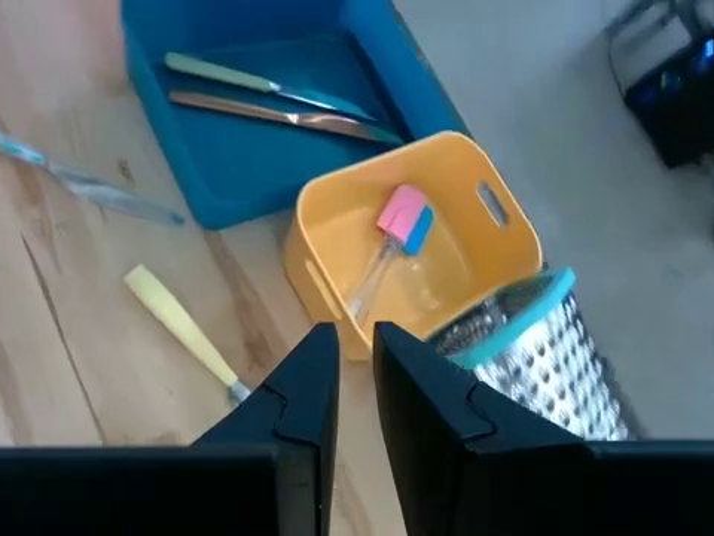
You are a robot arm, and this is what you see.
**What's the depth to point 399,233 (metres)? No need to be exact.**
0.44 m from the camera.

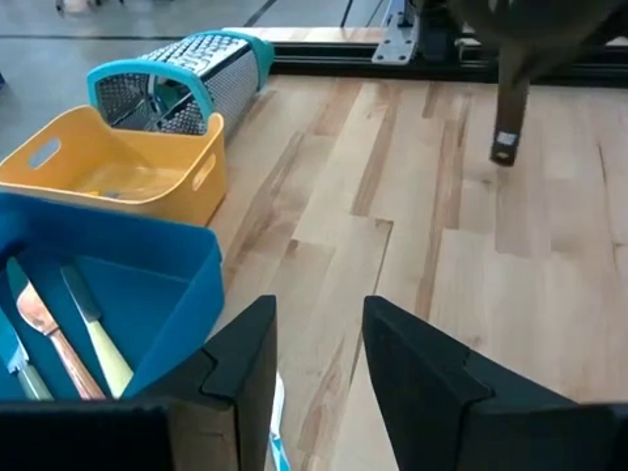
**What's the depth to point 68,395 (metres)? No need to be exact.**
0.30 m from the camera.

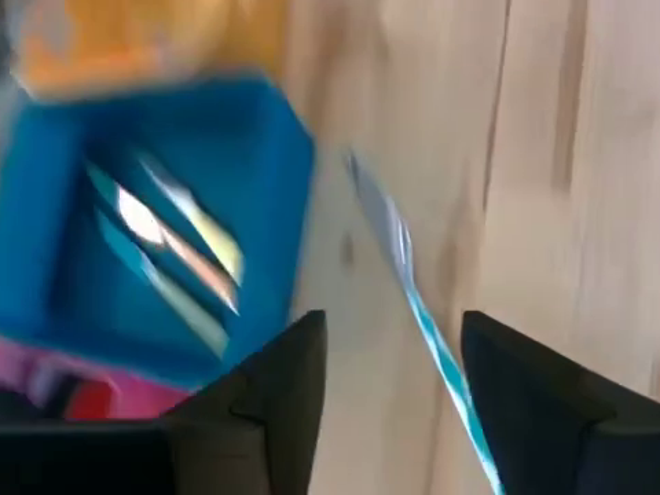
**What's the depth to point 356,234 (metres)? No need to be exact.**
0.29 m from the camera.

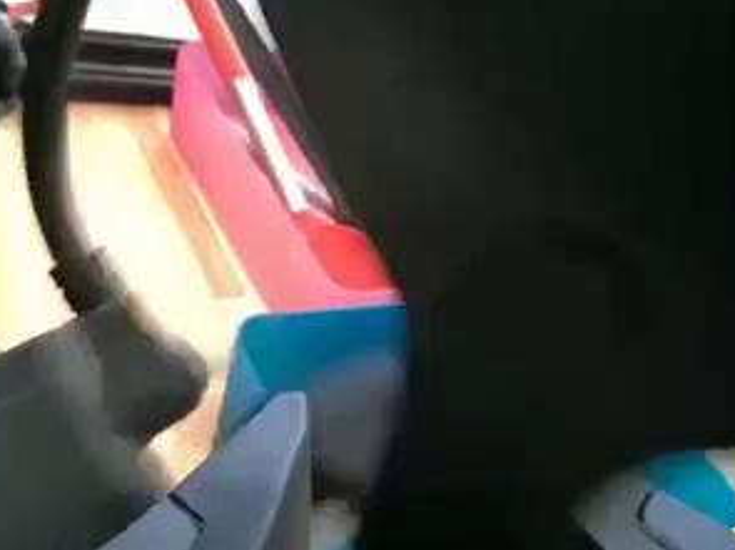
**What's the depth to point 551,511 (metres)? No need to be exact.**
0.08 m from the camera.

